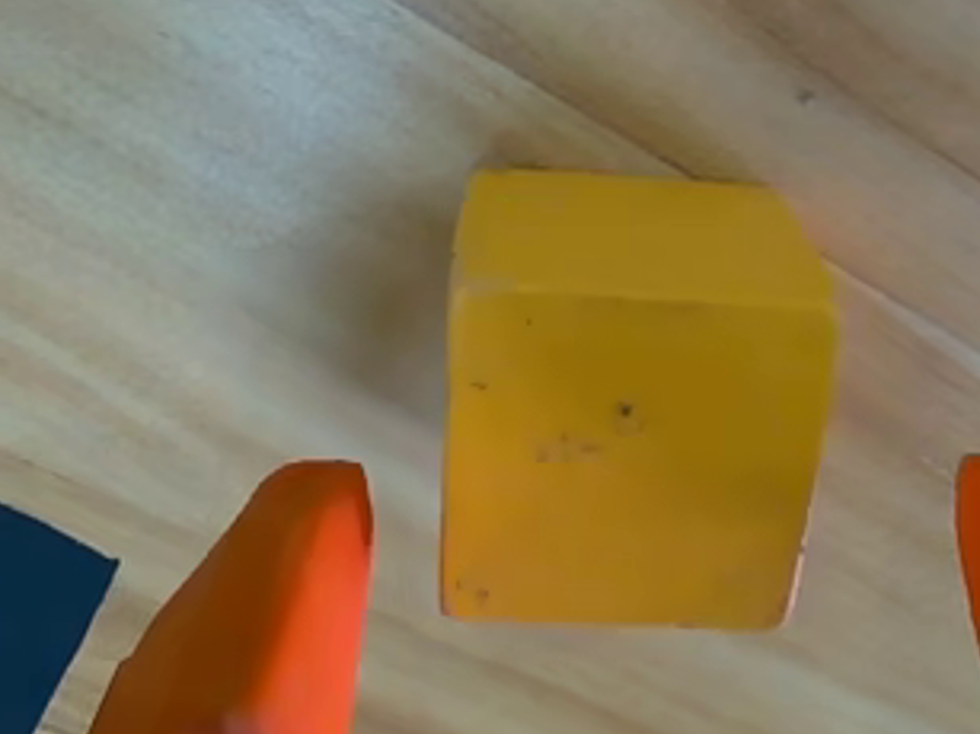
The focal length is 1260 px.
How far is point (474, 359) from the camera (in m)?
0.12
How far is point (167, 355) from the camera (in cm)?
16.2
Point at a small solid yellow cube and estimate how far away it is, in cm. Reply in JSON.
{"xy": [640, 333], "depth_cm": 12.2}
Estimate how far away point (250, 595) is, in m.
0.11
